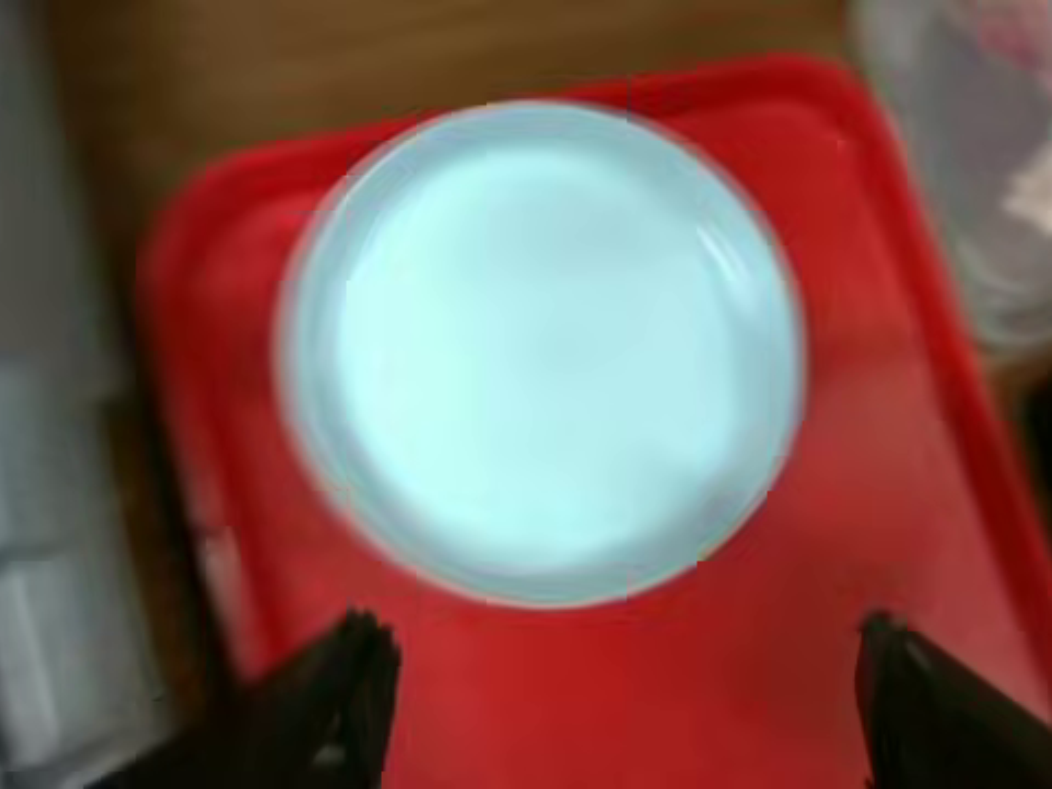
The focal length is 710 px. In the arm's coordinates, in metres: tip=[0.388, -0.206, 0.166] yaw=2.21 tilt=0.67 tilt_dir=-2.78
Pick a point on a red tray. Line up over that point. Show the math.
Red tray: at (673, 689)
Going straight down, the gripper lands at: (531, 573)
Gap right in the picture ≈ 0.056 m
Gap up in the picture ≈ -0.044 m
Picture right, in the arm's axes = (cos(yaw), sin(yaw)) = (cos(2.21), sin(2.21)) = (-0.597, 0.803)
Picture up, in the arm's axes = (-sin(yaw), cos(yaw)) = (-0.803, -0.597)
Move = gap right * picture right + gap up * picture up = 0.056 * (-0.597, 0.803) + (-0.044) * (-0.803, -0.597) = (0.002, 0.071) m
Goal = tip + move = (0.388, -0.206) + (0.002, 0.071) = (0.390, -0.135) m
Distance to move = sqrt(0.002^2 + 0.071^2) = 0.071 m
Lined up already (within 0.02 m)? 0.071 >= 0.02, so no
